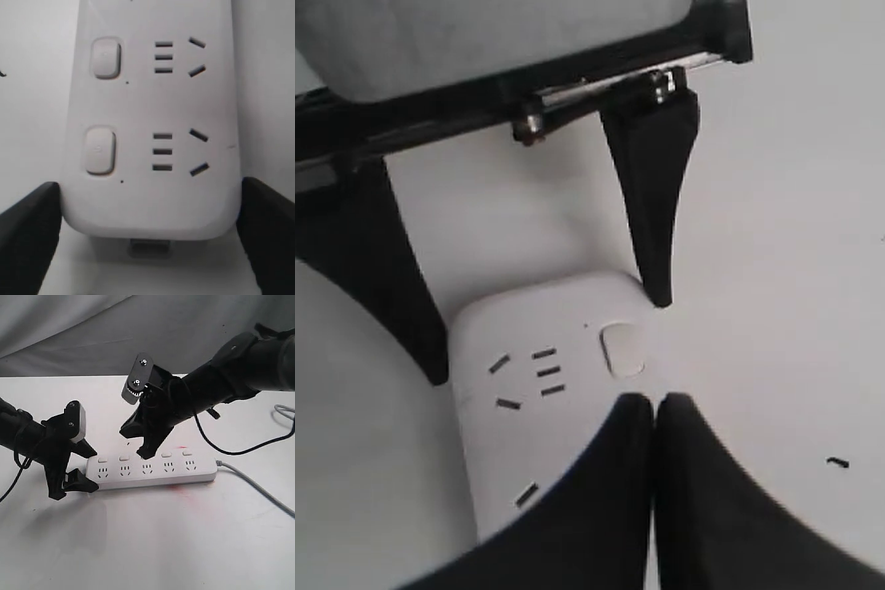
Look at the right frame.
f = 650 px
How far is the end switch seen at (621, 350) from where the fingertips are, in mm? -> About 101 mm
